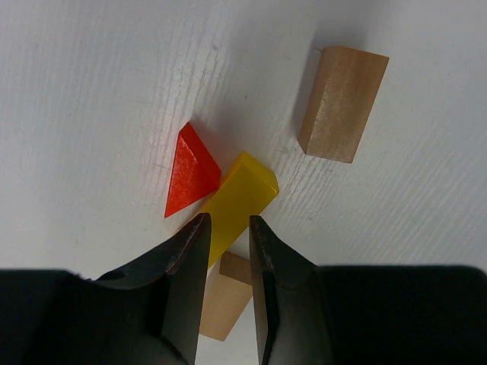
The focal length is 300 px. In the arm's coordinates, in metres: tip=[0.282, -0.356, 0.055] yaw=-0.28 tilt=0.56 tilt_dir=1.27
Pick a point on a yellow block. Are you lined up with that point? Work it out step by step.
Yellow block: at (242, 190)
Where the gripper would land: (229, 217)
Gap right in the picture ≈ 0.006 m
Gap up in the picture ≈ 0.015 m
Picture right, in the arm's axes = (cos(yaw), sin(yaw)) = (cos(-0.28), sin(-0.28)) = (0.961, -0.276)
Picture up, in the arm's axes = (-sin(yaw), cos(yaw)) = (0.276, 0.961)
Move = gap right · picture right + gap up · picture up = 0.006 · (0.961, -0.276) + 0.015 · (0.276, 0.961) = (0.010, 0.013) m
Goal = tip + move = (0.282, -0.356) + (0.010, 0.013) = (0.292, -0.343) m
Length of the move = √(0.010² + 0.013²) = 0.016 m
Lined up (within 0.02 m)? 0.016 < 0.02, so yes
